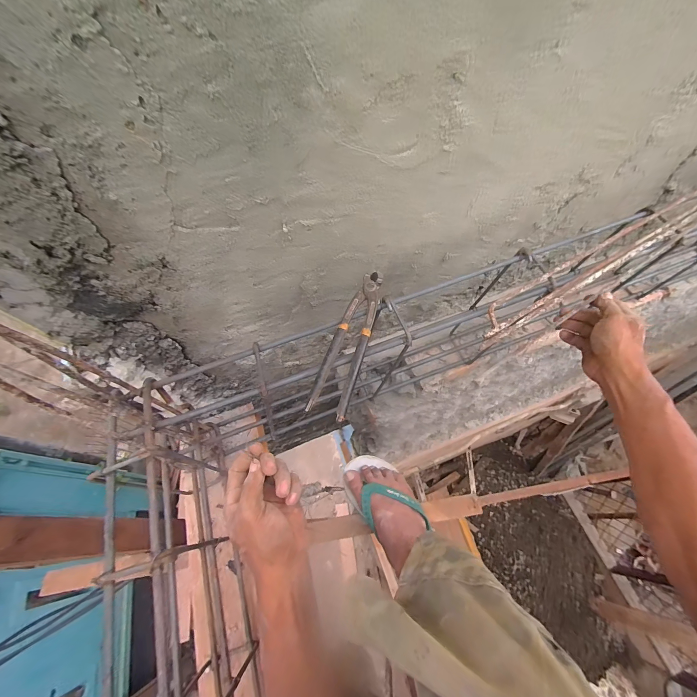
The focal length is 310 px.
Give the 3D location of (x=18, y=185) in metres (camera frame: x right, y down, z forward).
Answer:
(-0.268, -0.133, 0.250)

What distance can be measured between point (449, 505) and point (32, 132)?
726mm

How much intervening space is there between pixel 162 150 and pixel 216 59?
86 mm

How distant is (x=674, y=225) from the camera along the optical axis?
44.8 centimetres

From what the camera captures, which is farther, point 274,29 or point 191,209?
point 191,209

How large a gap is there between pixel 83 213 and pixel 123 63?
5.20 inches

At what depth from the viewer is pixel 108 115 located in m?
0.24

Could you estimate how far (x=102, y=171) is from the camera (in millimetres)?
264

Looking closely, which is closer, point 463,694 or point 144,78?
point 463,694

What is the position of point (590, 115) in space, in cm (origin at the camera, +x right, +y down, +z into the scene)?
(32.2, -30.9, 40.9)

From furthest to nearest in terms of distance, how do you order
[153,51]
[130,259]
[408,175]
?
[408,175] → [130,259] → [153,51]

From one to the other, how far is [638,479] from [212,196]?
539mm

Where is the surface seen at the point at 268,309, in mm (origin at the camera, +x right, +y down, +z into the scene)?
(-131, -64, 502)

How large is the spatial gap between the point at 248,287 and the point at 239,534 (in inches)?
12.17

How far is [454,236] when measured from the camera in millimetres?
516

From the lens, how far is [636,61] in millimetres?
365

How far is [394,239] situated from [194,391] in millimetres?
457

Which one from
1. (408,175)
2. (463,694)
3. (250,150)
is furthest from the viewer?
(408,175)

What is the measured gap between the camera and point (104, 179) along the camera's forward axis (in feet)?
0.88

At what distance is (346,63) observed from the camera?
0.27 m

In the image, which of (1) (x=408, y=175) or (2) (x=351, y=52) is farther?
(1) (x=408, y=175)

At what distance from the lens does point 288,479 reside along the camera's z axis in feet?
1.10

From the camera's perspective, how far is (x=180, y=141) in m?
0.27
